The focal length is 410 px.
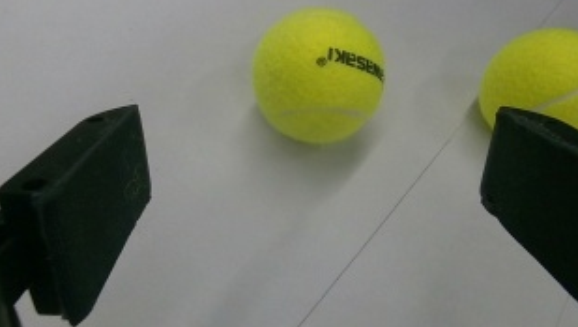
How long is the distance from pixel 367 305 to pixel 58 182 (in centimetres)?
14.9

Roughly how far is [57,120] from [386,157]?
0.577ft

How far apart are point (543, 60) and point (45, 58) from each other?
266mm

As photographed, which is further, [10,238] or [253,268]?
[253,268]

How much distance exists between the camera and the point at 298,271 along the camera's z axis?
0.605ft

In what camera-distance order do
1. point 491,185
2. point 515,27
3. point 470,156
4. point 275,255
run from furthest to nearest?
1. point 515,27
2. point 470,156
3. point 275,255
4. point 491,185

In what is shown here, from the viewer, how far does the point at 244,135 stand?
0.719ft

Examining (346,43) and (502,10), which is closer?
(346,43)

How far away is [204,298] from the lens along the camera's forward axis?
17.2 centimetres

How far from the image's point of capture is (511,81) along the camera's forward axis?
0.211 meters

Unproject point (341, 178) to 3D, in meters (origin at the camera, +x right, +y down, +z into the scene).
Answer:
(0.028, 0.008, 0.214)

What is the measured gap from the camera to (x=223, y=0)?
0.274 meters

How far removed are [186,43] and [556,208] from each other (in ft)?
0.726

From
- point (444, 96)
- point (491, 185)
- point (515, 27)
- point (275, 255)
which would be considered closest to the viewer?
point (491, 185)

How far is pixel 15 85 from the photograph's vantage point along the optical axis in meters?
0.215

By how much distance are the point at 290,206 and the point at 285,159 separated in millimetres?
27

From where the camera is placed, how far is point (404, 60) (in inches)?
10.64

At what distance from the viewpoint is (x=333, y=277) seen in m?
0.186

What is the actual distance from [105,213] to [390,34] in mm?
248

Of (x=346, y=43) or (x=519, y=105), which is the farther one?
(x=519, y=105)

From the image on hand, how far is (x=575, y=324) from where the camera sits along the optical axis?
194mm

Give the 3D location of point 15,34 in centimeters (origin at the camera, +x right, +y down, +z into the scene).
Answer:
(-15.9, -7.5, 23.4)

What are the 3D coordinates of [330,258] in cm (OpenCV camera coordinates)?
(1.9, 4.5, 19.0)
